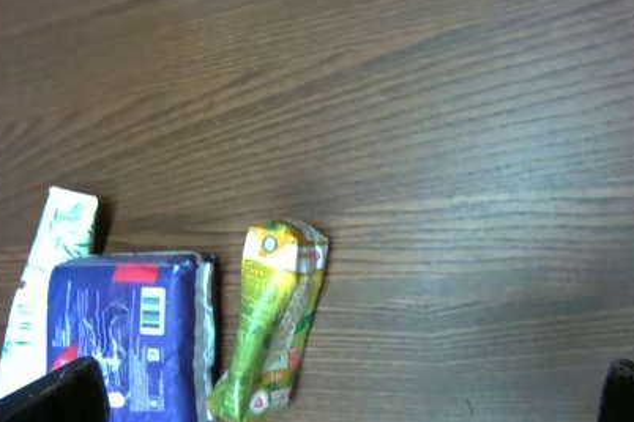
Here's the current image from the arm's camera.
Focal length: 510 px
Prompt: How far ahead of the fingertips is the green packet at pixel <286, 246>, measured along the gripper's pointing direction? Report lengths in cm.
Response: Something like 22.1 cm.

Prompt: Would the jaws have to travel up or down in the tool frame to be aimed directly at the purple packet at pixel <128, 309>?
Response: It's down in the gripper's frame.

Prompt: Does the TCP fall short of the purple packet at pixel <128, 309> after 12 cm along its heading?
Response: Yes.

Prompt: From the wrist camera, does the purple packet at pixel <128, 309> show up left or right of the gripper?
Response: Looks like left.

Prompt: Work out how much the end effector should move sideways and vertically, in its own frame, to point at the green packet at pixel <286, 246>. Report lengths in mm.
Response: You'd move 43 mm left and 96 mm down.

